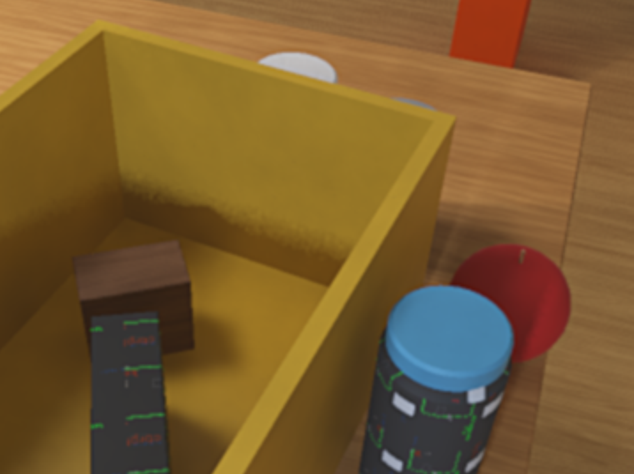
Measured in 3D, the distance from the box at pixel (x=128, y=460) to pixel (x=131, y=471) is 7mm.
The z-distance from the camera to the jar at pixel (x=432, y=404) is 452mm.
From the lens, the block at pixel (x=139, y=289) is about 574mm away.
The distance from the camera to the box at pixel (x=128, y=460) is 445mm.
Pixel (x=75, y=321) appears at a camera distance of 640mm.
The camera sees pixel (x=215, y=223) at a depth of 691mm.
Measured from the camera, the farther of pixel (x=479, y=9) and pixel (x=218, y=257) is pixel (x=479, y=9).
